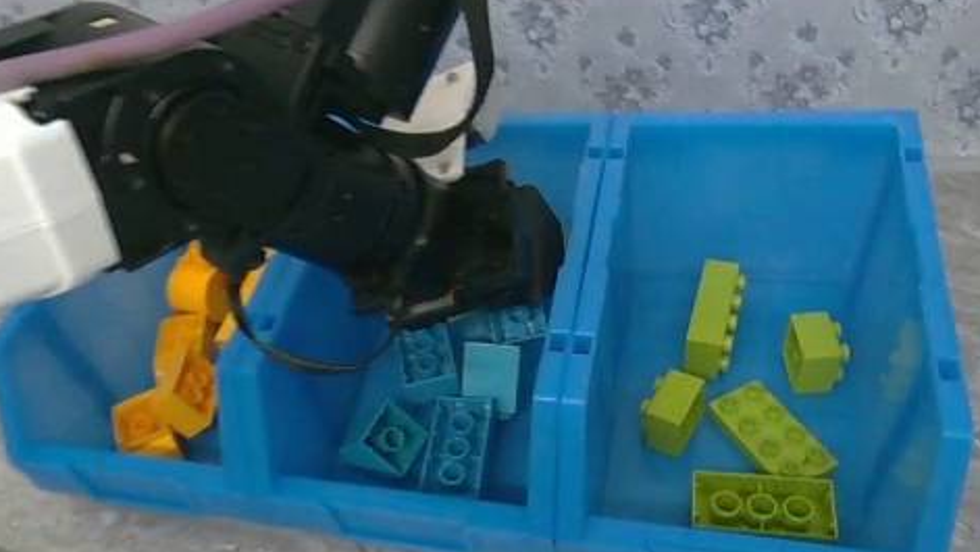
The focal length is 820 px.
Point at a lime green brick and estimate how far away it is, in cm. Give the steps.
Position in the image: (752, 415)
Edge pixels: (729, 394), (810, 475)
Apparent size = √((810 − 729)² + (475 − 394)²) = 115 px
Physical size ≈ 5.8 cm
Depth = focal length × physical size / apparent size = 820 × 5.8 / 115 = 41.4 cm
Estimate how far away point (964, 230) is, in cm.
50.0
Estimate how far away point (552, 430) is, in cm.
34.0
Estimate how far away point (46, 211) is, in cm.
22.0
